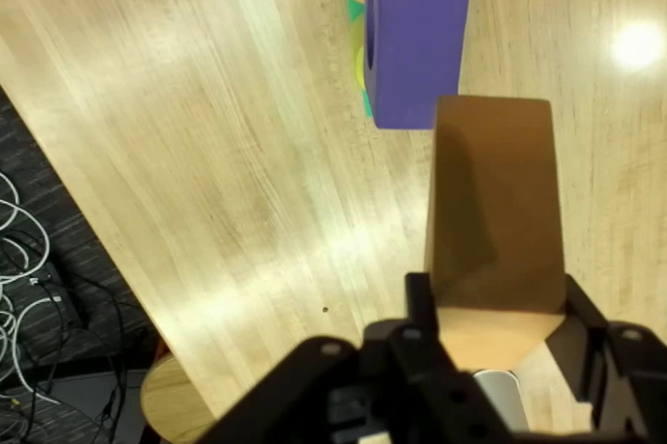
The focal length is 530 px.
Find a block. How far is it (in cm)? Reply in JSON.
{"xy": [494, 247], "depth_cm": 15.8}
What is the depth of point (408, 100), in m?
0.236
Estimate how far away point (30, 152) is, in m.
1.442
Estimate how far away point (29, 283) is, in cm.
161.9
